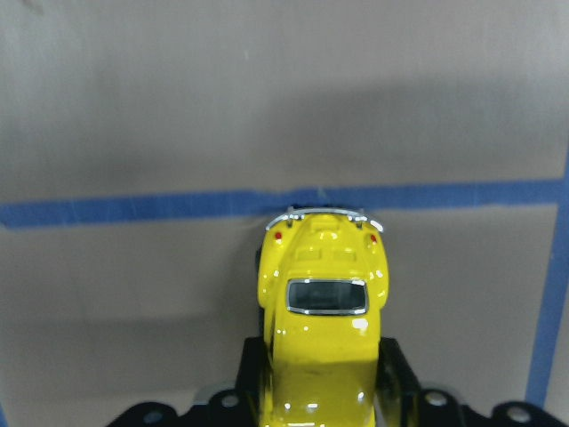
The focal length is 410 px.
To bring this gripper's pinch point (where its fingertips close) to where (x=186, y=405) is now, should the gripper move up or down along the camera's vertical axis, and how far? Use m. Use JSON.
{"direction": "down", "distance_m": 0.032}

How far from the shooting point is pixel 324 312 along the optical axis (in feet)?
0.462

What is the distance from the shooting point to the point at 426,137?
15.7 cm

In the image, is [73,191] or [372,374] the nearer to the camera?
[372,374]

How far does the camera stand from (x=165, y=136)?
15.4 centimetres

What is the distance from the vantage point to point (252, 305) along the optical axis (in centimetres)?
18.0

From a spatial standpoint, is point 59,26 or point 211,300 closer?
point 59,26

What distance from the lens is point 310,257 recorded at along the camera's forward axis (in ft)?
0.480

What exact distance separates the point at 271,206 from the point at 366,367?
0.227 ft

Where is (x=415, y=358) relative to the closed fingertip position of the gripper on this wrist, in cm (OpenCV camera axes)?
(4.6, 0.8, 2.8)

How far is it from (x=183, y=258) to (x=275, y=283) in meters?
0.044

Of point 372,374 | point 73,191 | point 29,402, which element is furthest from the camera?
point 29,402

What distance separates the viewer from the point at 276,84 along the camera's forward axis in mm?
149

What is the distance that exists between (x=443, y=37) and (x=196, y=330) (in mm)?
153

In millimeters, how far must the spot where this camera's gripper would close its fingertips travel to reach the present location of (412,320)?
49

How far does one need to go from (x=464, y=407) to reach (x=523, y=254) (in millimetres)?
92

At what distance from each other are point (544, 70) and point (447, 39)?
0.128 ft

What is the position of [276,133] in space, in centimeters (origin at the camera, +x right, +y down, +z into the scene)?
(-0.4, -3.1, 15.5)

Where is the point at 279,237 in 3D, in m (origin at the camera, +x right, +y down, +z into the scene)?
(-0.003, 0.008, 0.152)

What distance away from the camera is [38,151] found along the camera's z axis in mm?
155

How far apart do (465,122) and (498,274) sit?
68 mm

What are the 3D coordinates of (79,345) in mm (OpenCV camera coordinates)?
(-91, 57, 181)

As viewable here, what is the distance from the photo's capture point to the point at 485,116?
155mm

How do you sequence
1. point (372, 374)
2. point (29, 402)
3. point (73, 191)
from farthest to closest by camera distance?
point (29, 402), point (73, 191), point (372, 374)

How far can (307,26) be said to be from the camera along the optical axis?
0.471 feet

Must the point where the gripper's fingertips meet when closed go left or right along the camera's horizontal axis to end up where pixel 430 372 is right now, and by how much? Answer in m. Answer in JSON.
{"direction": "right", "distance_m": 0.054}
